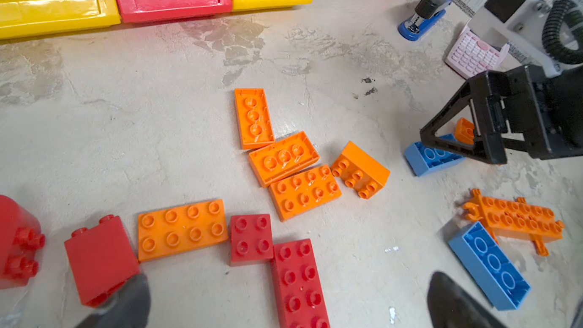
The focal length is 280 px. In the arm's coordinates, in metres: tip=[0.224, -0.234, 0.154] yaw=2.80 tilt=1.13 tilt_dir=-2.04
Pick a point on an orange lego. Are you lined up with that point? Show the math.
Orange lego: at (184, 228)
Spot straight below the gripper: (233, 322)
Offset right in the picture ≈ -0.045 m
Offset up in the picture ≈ 0.056 m
Picture right, in the arm's axes = (cos(yaw), sin(yaw)) = (cos(2.80), sin(2.80)) = (-0.942, 0.335)
Picture up, in the arm's axes = (-sin(yaw), cos(yaw)) = (-0.335, -0.942)
Move = offset right × picture right + offset up × picture up = -0.045 × (-0.942, 0.335) + 0.056 × (-0.335, -0.942) = (0.024, -0.068) m
Goal = tip + move = (0.224, -0.234) + (0.024, -0.068) = (0.248, -0.302) m
Length of the move = √(0.024² + (-0.068)²) = 0.072 m
Lined up (within 0.02 m)? 0.072 ≥ 0.02, so no
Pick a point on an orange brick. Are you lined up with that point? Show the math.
Orange brick: at (291, 154)
Spot straight below the gripper: (233, 322)
Offset right in the picture ≈ 0.040 m
Offset up in the picture ≈ 0.128 m
Picture right, in the arm's axes = (cos(yaw), sin(yaw)) = (cos(2.80), sin(2.80)) = (-0.942, 0.335)
Picture up, in the arm's axes = (-sin(yaw), cos(yaw)) = (-0.335, -0.942)
Move = offset right × picture right + offset up × picture up = 0.040 × (-0.942, 0.335) + 0.128 × (-0.335, -0.942) = (-0.081, -0.107) m
Goal = tip + move = (0.224, -0.234) + (-0.081, -0.107) = (0.143, -0.341) m
Length of the move = √((-0.081)² + (-0.107)²) = 0.134 m
Lined up (within 0.02 m)? 0.134 ≥ 0.02, so no
